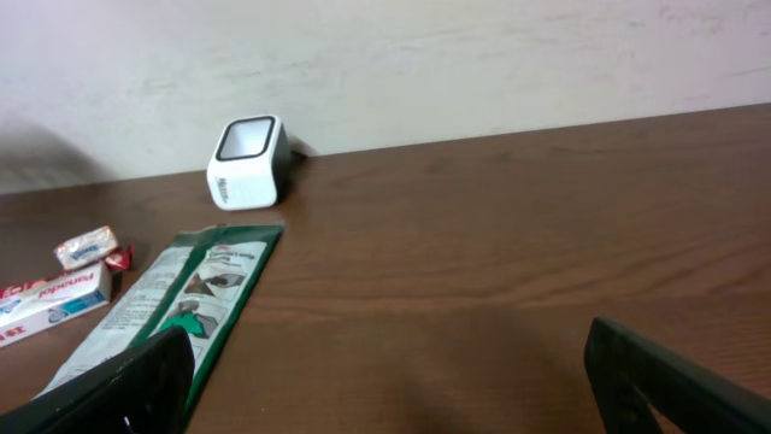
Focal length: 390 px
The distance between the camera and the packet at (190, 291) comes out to 36.0 centimetres.
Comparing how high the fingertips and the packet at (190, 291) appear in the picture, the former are lower.
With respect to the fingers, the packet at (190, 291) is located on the left.
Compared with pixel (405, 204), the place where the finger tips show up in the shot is lower.
